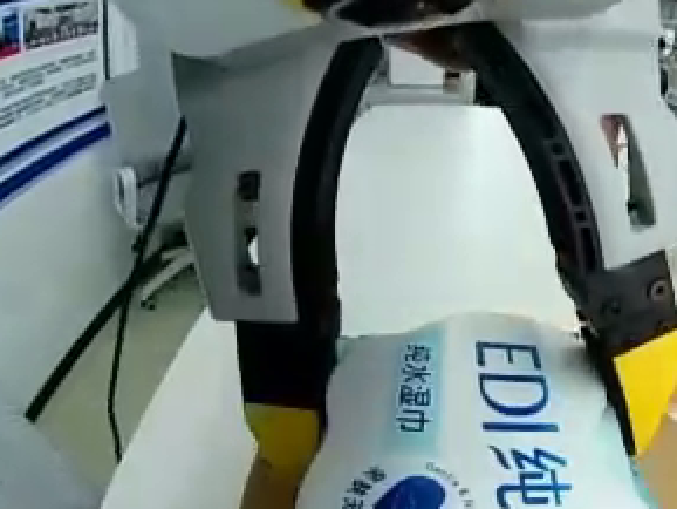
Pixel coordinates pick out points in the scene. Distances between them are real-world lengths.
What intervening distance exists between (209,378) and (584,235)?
34.9cm

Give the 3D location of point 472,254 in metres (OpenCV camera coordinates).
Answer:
(0.149, -0.001, 0.540)

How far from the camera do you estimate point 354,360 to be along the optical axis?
0.123m

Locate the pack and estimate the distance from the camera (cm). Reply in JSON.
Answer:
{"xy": [481, 500], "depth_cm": 8.0}

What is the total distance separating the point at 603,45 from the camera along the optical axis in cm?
7.9

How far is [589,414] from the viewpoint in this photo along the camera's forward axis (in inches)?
3.83

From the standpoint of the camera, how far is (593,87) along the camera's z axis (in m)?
0.083

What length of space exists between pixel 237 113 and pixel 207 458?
278mm

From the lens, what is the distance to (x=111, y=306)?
6.528 feet

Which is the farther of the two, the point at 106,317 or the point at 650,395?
the point at 106,317

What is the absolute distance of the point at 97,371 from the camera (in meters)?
1.685

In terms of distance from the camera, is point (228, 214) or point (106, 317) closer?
point (228, 214)

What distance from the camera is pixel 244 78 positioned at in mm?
95

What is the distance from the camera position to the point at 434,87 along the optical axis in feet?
6.772

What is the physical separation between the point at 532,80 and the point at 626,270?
4.7cm

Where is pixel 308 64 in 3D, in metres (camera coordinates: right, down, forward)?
(-0.008, -0.036, 0.091)

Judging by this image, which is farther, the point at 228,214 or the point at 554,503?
the point at 228,214

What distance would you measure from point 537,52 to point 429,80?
213.4cm
